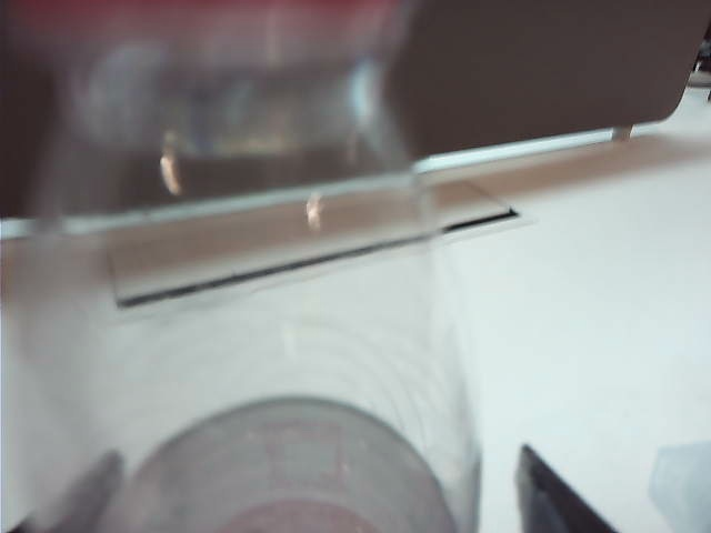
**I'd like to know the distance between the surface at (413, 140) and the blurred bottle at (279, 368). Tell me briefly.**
Around 34.4 cm.

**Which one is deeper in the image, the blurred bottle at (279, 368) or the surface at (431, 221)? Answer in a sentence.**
It's the surface at (431, 221).

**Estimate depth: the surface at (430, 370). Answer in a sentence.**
Its depth is about 31.6 cm.

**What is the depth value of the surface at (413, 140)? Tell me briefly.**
About 56.8 cm.

